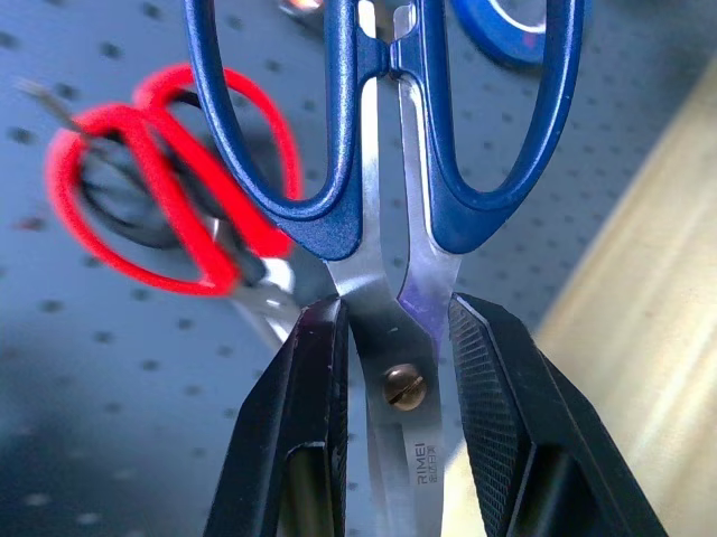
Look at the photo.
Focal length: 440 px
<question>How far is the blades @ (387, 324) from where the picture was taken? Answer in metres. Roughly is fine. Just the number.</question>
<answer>0.10</answer>
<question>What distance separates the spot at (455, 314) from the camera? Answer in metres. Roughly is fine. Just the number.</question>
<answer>0.10</answer>
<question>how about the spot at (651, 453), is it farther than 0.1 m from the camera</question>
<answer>Yes</answer>
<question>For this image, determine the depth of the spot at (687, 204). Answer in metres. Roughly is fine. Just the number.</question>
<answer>0.31</answer>
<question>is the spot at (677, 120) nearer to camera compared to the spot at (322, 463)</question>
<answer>No</answer>
